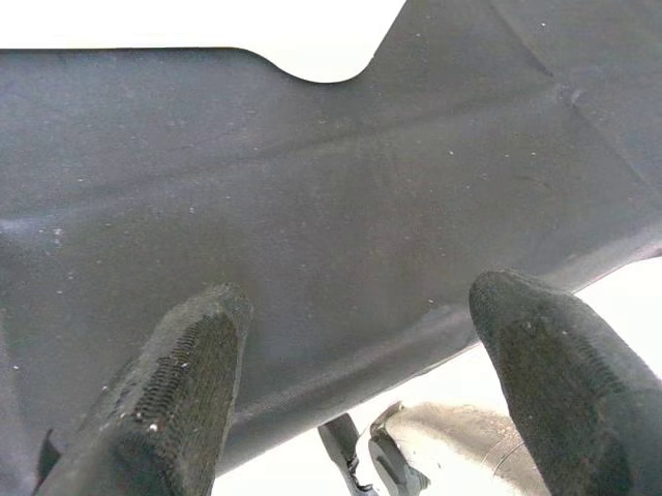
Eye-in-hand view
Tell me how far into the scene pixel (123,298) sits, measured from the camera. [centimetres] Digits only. 14.7
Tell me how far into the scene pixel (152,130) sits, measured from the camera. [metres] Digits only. 0.180
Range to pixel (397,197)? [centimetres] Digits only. 20.4
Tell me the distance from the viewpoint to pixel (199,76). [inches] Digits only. 7.8
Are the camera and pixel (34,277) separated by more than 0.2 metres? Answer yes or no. no
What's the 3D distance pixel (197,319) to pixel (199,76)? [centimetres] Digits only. 15.9
